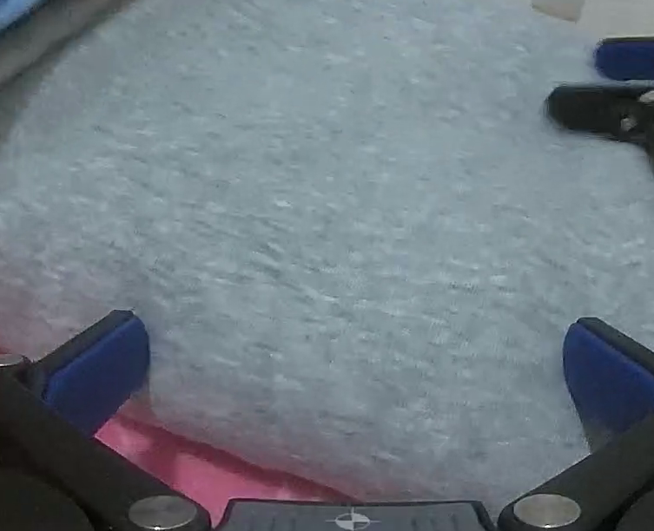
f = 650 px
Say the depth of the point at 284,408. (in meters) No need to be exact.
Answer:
0.14 meters
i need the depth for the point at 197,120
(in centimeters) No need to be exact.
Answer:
19 centimeters
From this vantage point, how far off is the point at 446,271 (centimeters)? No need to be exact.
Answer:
16 centimeters
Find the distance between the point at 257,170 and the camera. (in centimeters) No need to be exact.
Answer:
18 centimeters
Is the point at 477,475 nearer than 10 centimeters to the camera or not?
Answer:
No
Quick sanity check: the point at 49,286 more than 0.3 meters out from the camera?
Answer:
No
